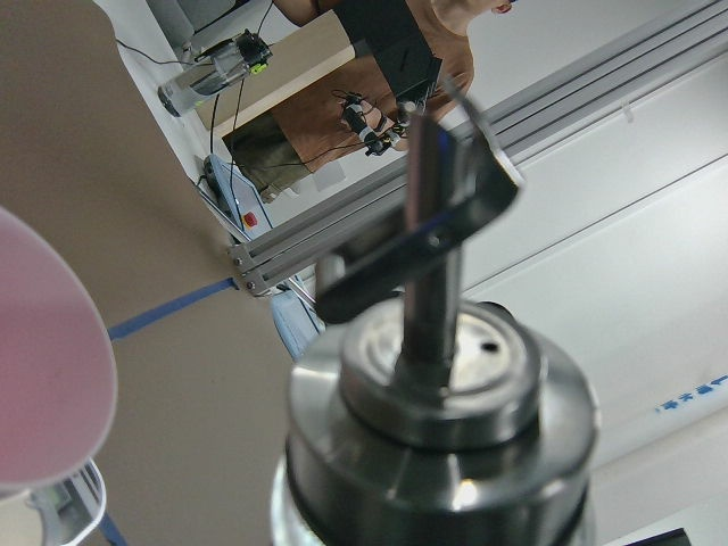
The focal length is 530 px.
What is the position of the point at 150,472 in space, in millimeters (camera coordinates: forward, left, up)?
(322, 132, -124)

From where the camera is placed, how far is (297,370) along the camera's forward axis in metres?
0.166

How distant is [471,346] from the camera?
15.4 centimetres

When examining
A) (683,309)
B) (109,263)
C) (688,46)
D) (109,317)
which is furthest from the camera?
(683,309)

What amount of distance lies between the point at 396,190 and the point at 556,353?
467 mm

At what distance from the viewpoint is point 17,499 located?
210mm

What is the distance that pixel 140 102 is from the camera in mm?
677

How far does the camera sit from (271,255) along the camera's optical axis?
0.651 meters

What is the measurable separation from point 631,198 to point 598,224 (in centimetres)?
18.5

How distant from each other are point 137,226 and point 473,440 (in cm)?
43.3

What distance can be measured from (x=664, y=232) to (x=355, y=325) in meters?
2.637

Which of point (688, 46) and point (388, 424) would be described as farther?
point (688, 46)

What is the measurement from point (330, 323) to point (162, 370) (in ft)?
0.899

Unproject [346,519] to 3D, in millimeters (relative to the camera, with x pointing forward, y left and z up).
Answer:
(135, 5, -64)

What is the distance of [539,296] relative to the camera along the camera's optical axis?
8.234ft

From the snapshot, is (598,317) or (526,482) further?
(598,317)

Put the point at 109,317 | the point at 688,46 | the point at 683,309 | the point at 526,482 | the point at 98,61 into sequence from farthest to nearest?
the point at 683,309
the point at 98,61
the point at 688,46
the point at 109,317
the point at 526,482

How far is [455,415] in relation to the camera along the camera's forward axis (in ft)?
0.435

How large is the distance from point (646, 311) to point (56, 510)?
2662 mm

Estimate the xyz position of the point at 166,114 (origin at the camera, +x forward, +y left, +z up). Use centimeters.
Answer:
(106.5, 40.2, 31.8)

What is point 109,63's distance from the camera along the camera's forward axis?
669 mm

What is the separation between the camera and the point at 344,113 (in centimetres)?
159.6
